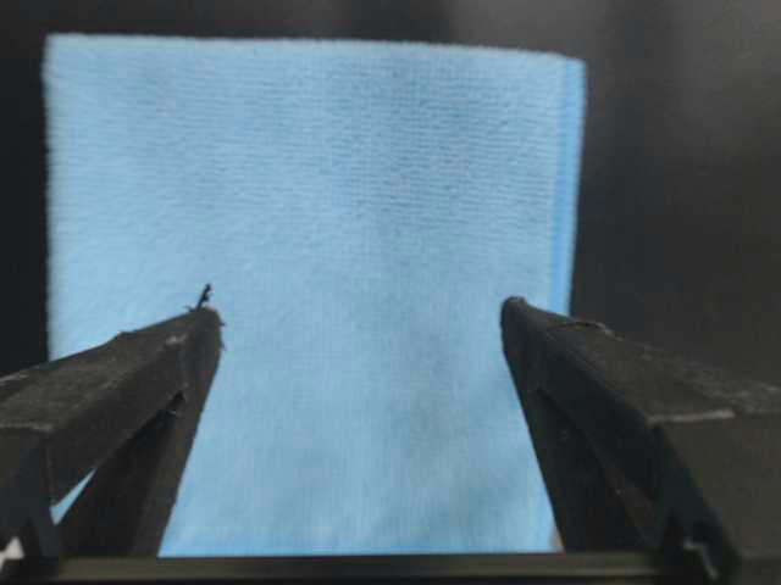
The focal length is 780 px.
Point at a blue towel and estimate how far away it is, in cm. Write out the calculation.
Position in the image: (355, 183)
Opposite edges: (49, 293), (568, 304)
Size in pixels = sqrt((568 - 49)**2 + (304 - 293)**2) = 519 px
Actual size ~ 15.1 cm
Depth = focal length * actual size / size in pixels = 780 * 15.1 / 519 = 22.7 cm
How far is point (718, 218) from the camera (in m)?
0.222
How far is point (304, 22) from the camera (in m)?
0.218
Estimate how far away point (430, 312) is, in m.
0.223
